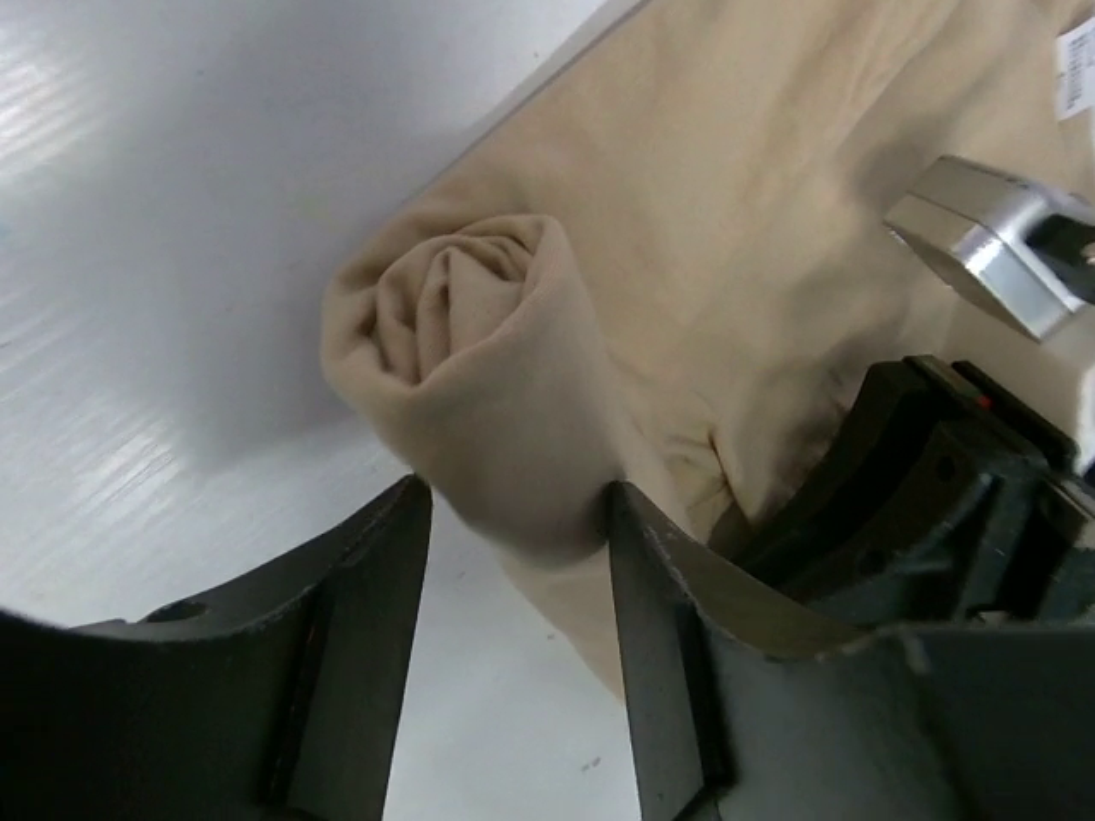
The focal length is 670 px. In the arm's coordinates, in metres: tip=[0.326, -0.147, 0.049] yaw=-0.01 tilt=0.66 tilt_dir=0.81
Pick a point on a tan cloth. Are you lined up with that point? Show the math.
Tan cloth: at (674, 332)
Going straight down, the gripper lands at: (518, 494)
Offset right in the picture ≈ 0.066 m
Offset up in the picture ≈ 0.020 m
Picture right, in the arm's axes = (cos(yaw), sin(yaw)) = (cos(-0.01), sin(-0.01)) = (1.000, -0.010)
Picture up, in the arm's axes = (-sin(yaw), cos(yaw)) = (0.010, 1.000)
Move = offset right · picture right + offset up · picture up = 0.066 · (1.000, -0.010) + 0.020 · (0.010, 1.000) = (0.066, 0.019) m
Goal = tip + move = (0.326, -0.147) + (0.066, 0.019) = (0.392, -0.128) m
Distance to move = √(0.066² + 0.019²) = 0.069 m
Lined up (within 0.02 m)? 0.069 ≥ 0.02, so no
